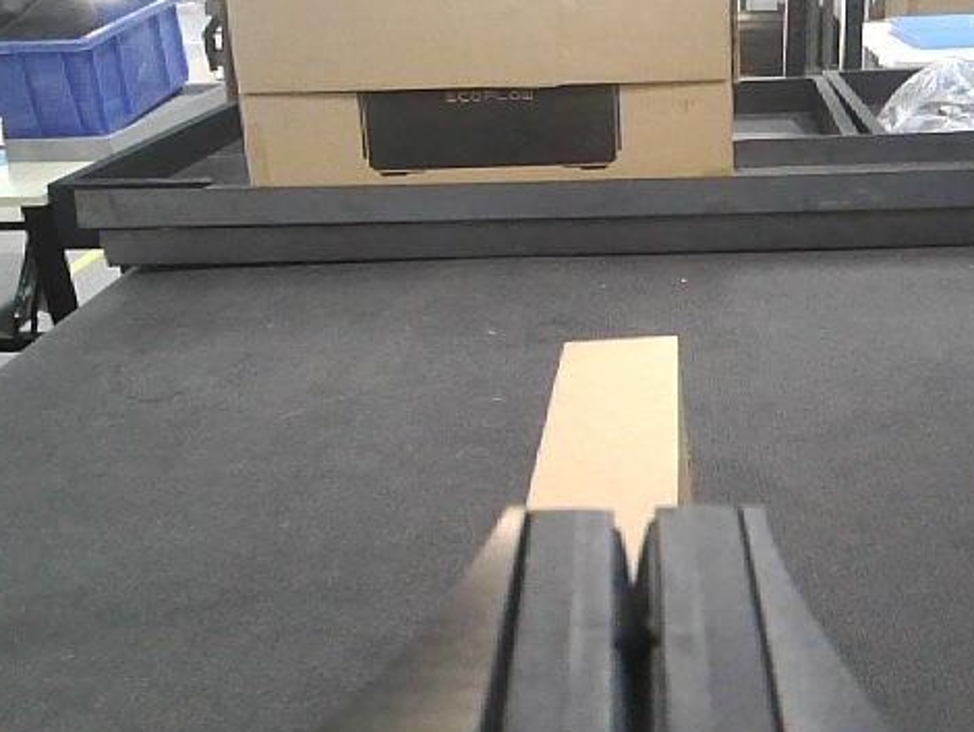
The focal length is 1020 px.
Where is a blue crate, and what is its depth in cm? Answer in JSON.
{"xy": [83, 88], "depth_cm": 151.1}
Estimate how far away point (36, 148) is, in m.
1.51
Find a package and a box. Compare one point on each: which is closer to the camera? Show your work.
Package: at (950, 94), depth ≈ 164.0 cm
Box: at (577, 57), depth ≈ 93.3 cm
Depths: 93.3 < 164.0
Closer: box
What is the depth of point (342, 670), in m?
0.49
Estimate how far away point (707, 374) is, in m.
0.75
